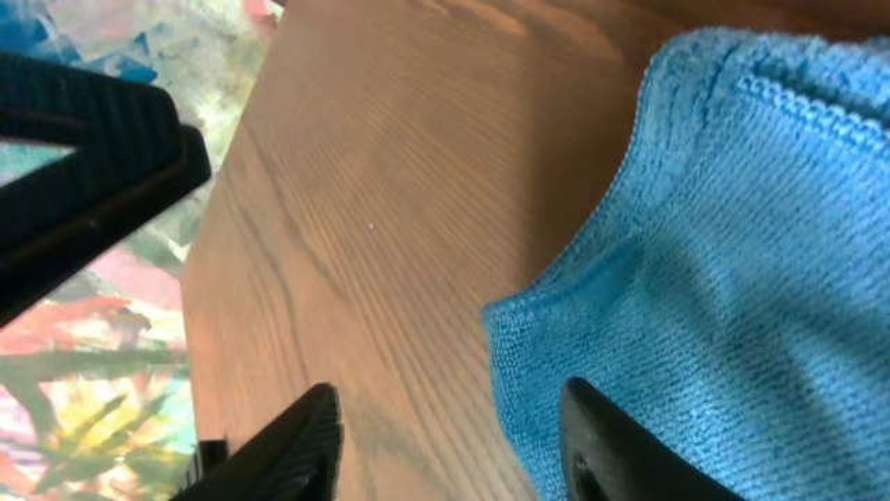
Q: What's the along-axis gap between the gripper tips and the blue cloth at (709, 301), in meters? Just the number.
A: 0.035
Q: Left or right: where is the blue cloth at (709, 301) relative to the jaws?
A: right
